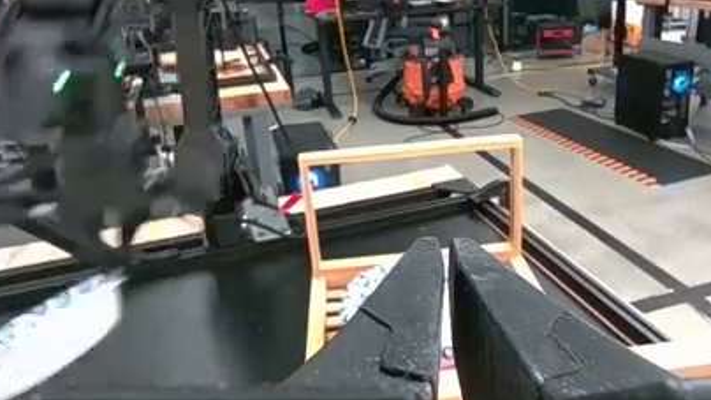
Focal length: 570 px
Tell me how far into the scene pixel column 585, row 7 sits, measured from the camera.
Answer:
Estimated at 4.83 m.
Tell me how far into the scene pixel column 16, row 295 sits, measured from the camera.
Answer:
Estimated at 0.72 m.
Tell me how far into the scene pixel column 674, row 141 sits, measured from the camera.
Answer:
Estimated at 3.17 m.
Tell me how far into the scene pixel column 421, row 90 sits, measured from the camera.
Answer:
Estimated at 3.67 m.
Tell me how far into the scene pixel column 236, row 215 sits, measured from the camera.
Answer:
Estimated at 0.77 m.
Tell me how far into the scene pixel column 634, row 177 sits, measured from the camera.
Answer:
Estimated at 2.78 m.
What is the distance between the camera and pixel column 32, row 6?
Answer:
0.41 m or so.
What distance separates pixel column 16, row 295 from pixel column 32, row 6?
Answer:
approx 0.44 m
